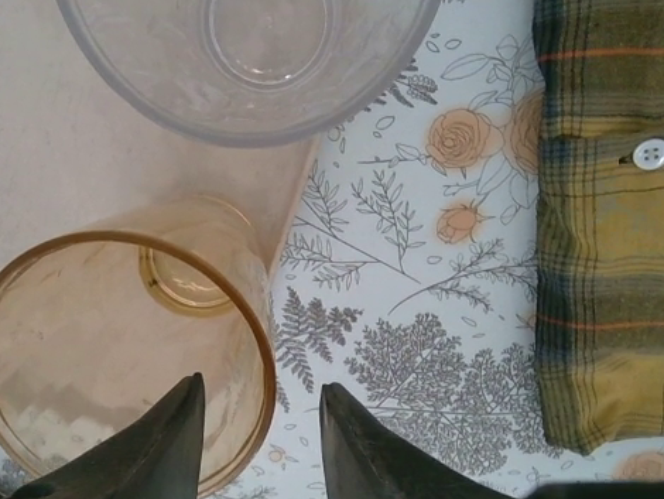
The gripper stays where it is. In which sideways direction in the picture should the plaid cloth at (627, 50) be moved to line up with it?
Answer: left
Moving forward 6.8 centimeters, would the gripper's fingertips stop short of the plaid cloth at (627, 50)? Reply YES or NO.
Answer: YES.
